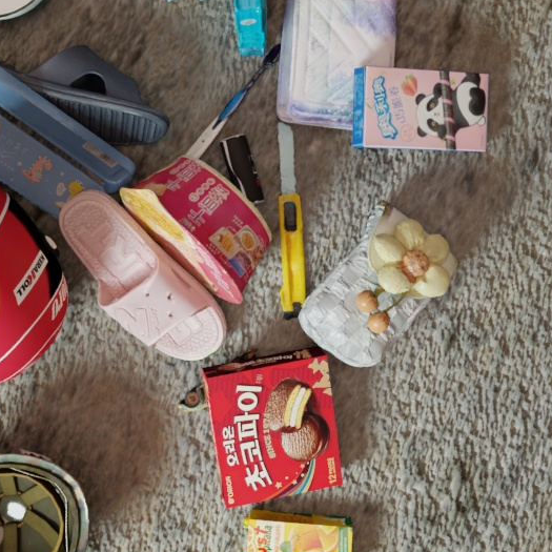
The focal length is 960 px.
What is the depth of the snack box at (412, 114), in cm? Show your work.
Edges: (352, 106), (487, 111)
Real span ≈ 14.8 cm
Span in the image = √((487 − 352)² + (111 − 106)²) = 135 px
Distance from the camera = focal length × real span / span in the image = 960 × 14.8 / 135 = 105.2 cm
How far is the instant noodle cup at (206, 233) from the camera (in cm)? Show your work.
Edges: (139, 182), (245, 288)
Real span ≈ 16.3 cm
Span in the image = √((245 − 139)² + (288 − 182)²) = 150 px
Distance from the camera = focal length × real span / span in the image = 960 × 16.3 / 150 = 104.3 cm
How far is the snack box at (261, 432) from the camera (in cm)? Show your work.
Edges: (262, 356), (287, 496)
Real span ≈ 15.7 cm
Span in the image = √((287 − 262)² + (496 − 356)²) = 142 px
Distance from the camera = focal length × real span / span in the image = 960 × 15.7 / 142 = 106.1 cm
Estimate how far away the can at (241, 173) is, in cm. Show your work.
Edges: (232, 136), (252, 203)
Real span ≈ 8.0 cm
Span in the image = √((252 − 232)² + (203 − 136)²) = 70 px
Distance from the camera = focal length × real span / span in the image = 960 × 8.0 / 70 = 109.7 cm
